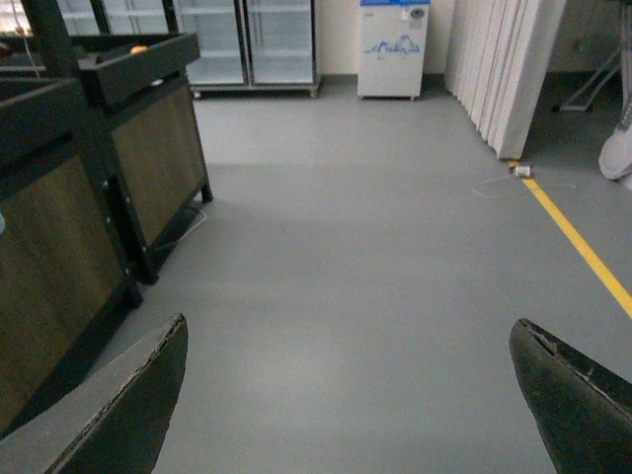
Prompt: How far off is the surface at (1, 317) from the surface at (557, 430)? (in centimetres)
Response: They're about 101.8 cm apart.

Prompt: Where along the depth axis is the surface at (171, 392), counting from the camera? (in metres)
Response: 0.089 m.

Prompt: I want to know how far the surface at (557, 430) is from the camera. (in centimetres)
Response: 8.3 cm, roughly.

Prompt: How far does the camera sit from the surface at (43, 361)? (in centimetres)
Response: Estimated at 91.5 cm.

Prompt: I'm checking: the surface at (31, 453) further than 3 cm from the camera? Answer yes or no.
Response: yes

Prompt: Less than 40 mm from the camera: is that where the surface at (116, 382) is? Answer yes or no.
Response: no

